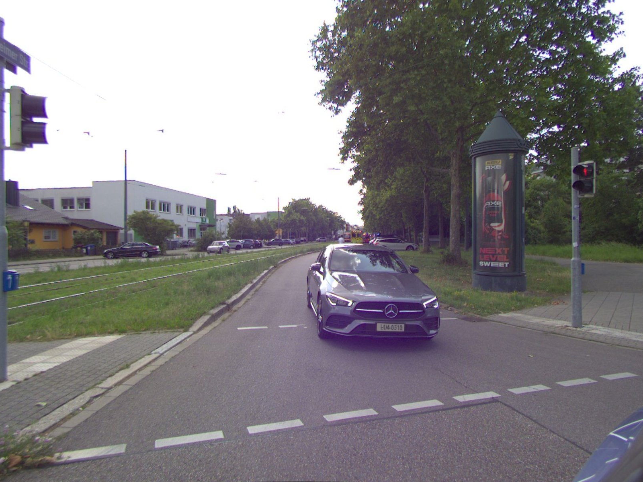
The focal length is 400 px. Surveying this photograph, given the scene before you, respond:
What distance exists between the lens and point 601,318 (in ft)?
26.7

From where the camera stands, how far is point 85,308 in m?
7.81

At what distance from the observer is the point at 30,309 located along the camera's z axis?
840 centimetres

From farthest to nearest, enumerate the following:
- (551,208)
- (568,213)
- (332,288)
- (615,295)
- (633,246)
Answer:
(568,213) → (551,208) → (633,246) → (615,295) → (332,288)

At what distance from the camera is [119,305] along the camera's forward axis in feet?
28.1

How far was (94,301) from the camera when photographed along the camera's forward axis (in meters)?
9.17

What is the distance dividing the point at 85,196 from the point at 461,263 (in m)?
52.6

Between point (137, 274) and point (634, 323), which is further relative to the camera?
point (137, 274)

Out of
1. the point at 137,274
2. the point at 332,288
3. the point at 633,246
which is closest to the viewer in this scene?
the point at 332,288

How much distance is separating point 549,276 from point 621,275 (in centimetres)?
355

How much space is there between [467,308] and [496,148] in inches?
211

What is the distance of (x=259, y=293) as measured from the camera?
10.8m

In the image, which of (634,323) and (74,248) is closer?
(634,323)

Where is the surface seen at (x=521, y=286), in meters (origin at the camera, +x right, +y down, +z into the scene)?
(5.85, 1.29, 12.04)

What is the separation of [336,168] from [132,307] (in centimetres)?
3283

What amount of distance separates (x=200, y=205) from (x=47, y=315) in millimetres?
69777

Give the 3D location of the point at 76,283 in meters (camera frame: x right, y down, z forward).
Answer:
(-8.56, 1.43, 13.57)

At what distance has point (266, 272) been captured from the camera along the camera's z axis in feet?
52.9

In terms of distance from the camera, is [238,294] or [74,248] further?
[74,248]

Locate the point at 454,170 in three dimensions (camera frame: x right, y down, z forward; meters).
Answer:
(6.42, -3.28, 19.68)

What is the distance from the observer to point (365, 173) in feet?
79.6

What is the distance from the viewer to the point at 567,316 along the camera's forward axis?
27.4 feet

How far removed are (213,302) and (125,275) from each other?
10.2m
